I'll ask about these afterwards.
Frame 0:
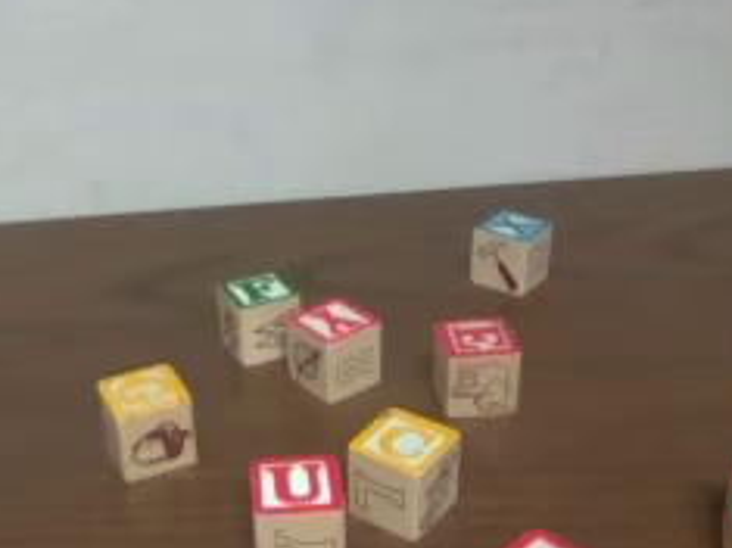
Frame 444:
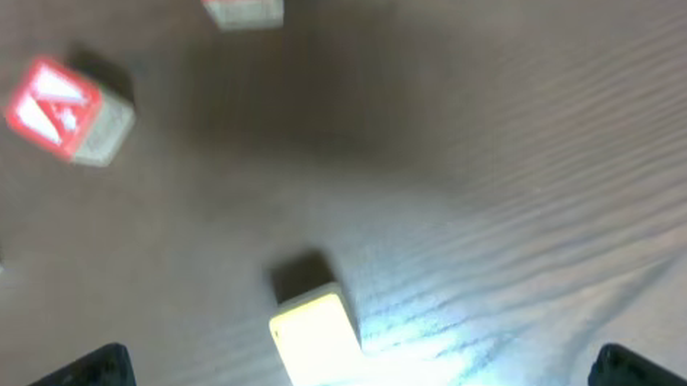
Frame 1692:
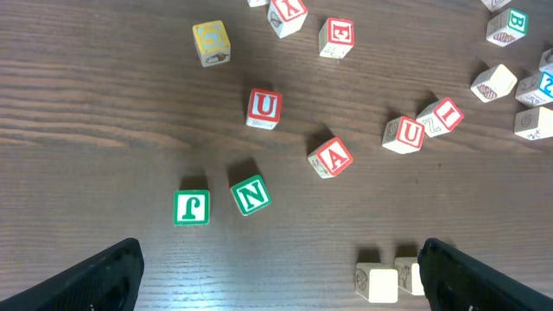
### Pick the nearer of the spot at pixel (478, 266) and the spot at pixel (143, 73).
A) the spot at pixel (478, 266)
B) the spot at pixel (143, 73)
A

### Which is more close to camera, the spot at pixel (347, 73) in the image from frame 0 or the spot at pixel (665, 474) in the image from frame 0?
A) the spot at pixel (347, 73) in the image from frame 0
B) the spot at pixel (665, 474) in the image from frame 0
B

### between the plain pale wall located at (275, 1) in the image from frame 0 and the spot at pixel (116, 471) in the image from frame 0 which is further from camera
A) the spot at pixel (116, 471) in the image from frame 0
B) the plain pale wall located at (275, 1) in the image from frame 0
B

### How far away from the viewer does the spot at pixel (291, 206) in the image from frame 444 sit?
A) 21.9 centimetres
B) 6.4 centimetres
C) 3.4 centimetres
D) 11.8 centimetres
A

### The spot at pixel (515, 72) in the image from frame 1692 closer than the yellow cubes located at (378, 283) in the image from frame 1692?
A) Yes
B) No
B

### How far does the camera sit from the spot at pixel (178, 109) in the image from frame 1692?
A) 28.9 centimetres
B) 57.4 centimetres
A

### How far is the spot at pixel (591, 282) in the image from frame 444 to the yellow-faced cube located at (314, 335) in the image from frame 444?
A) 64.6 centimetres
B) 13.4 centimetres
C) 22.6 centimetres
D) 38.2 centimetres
B

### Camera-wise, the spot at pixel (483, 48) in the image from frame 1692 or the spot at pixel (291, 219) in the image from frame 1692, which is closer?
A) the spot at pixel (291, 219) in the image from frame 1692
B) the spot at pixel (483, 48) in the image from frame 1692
A

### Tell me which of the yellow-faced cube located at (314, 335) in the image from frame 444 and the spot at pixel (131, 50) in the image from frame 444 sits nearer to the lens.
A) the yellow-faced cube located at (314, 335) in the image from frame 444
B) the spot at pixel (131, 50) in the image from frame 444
A

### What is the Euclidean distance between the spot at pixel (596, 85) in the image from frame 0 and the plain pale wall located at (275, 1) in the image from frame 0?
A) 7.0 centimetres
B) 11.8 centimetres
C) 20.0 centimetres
C

